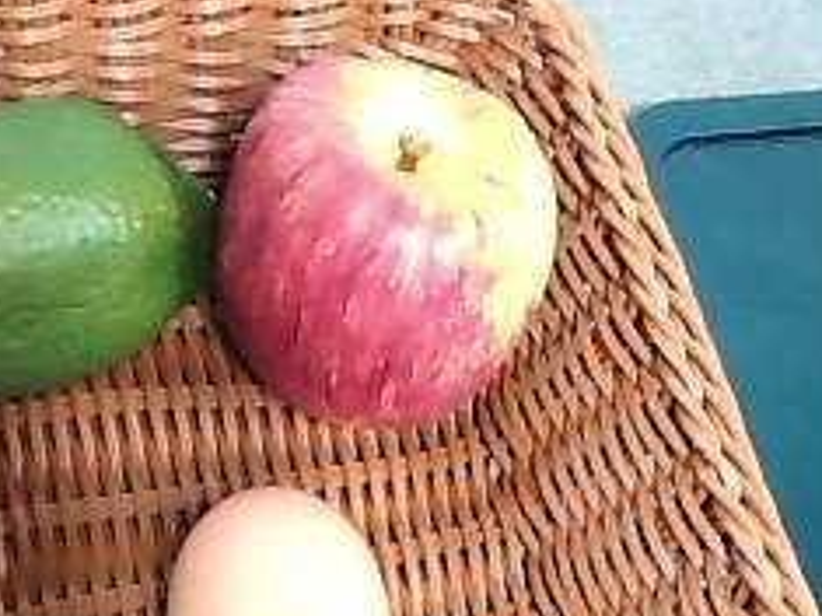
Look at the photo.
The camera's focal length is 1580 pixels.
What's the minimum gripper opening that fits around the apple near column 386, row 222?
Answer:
6.7 cm
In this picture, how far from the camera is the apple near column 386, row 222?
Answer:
31.1 cm
